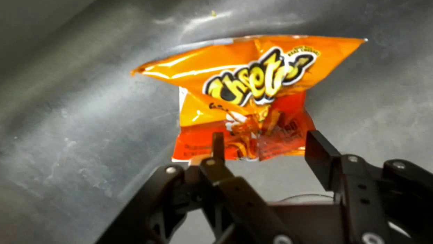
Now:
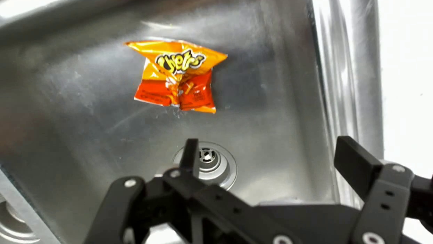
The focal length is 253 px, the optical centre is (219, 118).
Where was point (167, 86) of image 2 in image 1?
[229, 129]
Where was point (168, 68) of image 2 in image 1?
[231, 97]
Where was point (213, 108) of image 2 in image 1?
hidden
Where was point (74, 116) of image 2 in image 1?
[82, 206]
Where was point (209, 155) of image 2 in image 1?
hidden
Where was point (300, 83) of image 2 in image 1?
out of view
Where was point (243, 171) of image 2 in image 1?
hidden
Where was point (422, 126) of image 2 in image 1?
out of view
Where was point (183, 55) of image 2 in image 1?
[262, 64]
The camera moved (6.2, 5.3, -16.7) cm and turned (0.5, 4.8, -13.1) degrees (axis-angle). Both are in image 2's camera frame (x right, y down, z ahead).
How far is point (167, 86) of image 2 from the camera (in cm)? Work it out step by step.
In image 1: (229, 129)
Lens distortion: small
With the camera's turn undone = (229, 129) rotated by (-0.5, -4.8, 13.1) degrees = (205, 131)
Parallax in y = 131 - 86 = 45 px
Pixels from centre = 131 - 118 = 13 px
Depth = (focal length · move down - pixels from centre · move ahead) / parallax = (253 · 5.3 - 13 · (-16.7)) / 45 = (1340.9 - (-217.1)) / 45 = 1558 / 45 = 34.6 cm
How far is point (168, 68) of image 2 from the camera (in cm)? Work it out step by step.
In image 1: (231, 97)
Lens distortion: small
With the camera's turn undone = (231, 97) rotated by (-0.5, -4.8, 13.1) degrees = (214, 100)
Parallax in x = 214 - 168 = 46 px
Pixels from centre = 214 - 219 = -5 px
Depth = (focal length · move right - pixels from centre · move ahead) / parallax = (253 · 6.2 - (-5) · (-16.7)) / 46 = (1568.6 - 83.5) / 46 = 1485.1 / 46 = 32.3 cm
